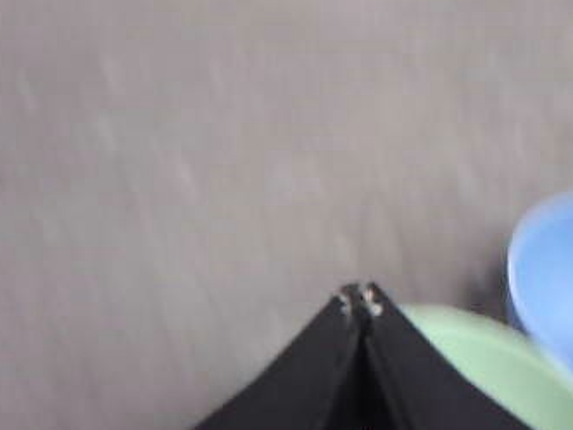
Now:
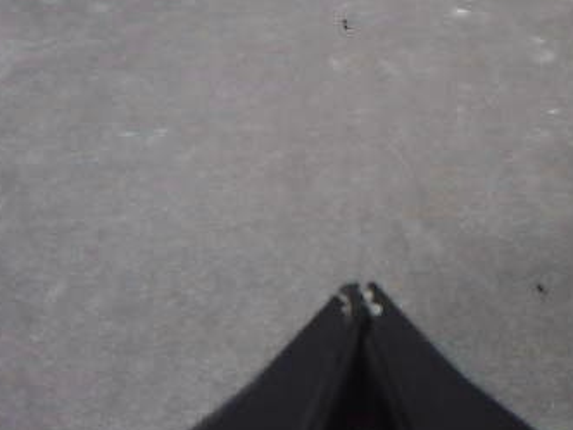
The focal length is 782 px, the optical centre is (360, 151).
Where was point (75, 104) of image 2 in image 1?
out of view
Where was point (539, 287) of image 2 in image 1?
out of view
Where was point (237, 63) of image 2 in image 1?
out of view
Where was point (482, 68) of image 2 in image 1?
[136, 212]
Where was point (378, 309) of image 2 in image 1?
on the gripper
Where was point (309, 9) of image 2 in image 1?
out of view
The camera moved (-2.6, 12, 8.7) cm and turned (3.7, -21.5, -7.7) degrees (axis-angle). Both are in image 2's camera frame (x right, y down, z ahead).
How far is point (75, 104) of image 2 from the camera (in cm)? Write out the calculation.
Same point in image 1: out of view, so can't triangulate
Depth ≈ 45.1 cm
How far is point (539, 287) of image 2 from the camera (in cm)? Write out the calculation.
Same point in image 1: out of view, so can't triangulate
Depth ≈ 31.0 cm
